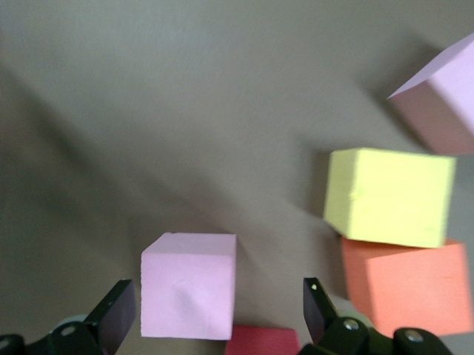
**Does the pink block located at (189, 285) sit sideways between the red block located at (262, 342) and the image's left edge?
A. no
B. yes**
B.

**Which way would you flick the red block located at (262, 342), right or left from the camera's view, to shrink its gap to the pink block located at (189, 285)?
A. right
B. left**
B.

**Suppose the gripper picks items starting from the bottom of the frame and working up. Which of the red block located at (262, 342) or the pink block located at (189, 285) does it pick first?
A. the red block
B. the pink block**
A.

**In a top-to-bottom list of what's in the photo, would the red block located at (262, 342) be placed after the pink block located at (189, 285)?
A. no
B. yes**
B.

